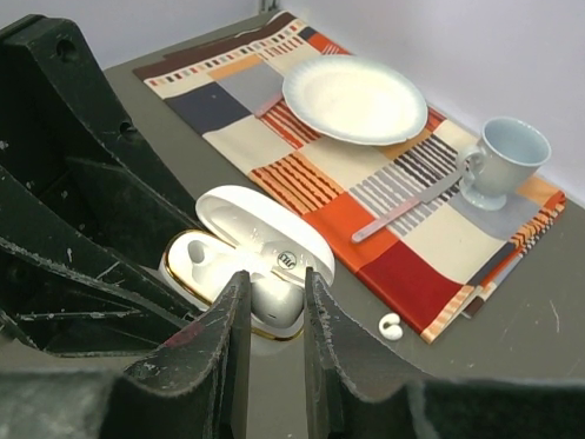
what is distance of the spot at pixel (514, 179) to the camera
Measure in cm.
Depth: 55.1 cm.
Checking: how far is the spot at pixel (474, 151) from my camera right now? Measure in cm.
About 54.6 cm.
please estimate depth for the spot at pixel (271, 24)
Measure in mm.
The camera is 814 mm from the spot at pixel (271, 24).
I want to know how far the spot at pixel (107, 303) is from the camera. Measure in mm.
Somewhere near 155 mm.
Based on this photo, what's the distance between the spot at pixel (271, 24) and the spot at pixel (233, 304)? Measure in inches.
Around 31.2 in.
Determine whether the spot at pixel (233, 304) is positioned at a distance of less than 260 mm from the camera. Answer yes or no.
Yes.
